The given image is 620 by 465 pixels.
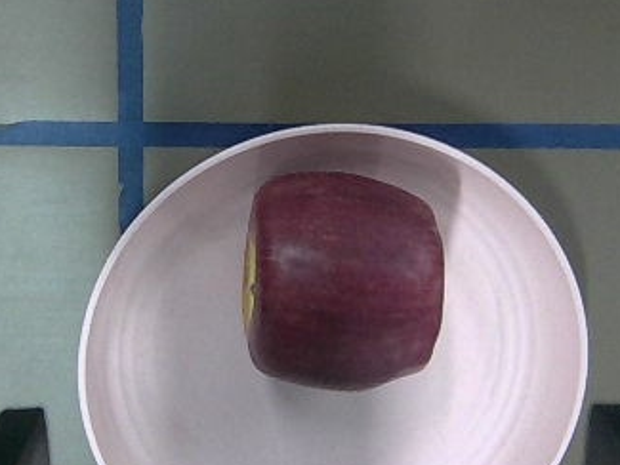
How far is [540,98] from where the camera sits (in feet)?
1.16

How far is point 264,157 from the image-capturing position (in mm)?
328

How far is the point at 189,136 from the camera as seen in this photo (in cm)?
34.3

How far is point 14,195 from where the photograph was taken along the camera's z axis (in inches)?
13.49

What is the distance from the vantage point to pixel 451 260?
1.187ft

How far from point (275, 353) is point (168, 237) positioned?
0.07 metres

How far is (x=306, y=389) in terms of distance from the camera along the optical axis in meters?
0.37

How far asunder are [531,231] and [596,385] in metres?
0.09

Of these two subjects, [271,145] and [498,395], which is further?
[498,395]

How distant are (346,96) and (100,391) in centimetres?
15.1

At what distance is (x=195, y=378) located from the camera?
36.5 centimetres

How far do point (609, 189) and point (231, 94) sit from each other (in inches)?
6.14

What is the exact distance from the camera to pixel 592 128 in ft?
1.18

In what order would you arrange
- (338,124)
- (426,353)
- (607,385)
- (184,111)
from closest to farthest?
(426,353) < (338,124) < (184,111) < (607,385)

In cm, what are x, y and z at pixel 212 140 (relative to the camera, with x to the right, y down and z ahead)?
(-3.8, -3.6, 34.5)

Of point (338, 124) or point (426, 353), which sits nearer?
point (426, 353)

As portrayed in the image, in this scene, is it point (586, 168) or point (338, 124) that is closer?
point (338, 124)

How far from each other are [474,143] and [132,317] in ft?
0.49

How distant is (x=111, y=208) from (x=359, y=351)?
0.12 metres

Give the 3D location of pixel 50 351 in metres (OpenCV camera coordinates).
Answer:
(-0.107, 0.049, 0.362)

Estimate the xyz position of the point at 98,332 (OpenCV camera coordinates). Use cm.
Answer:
(-8.1, 3.8, 33.8)

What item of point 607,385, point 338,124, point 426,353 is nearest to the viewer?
point 426,353

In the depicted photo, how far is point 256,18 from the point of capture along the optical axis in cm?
33.4
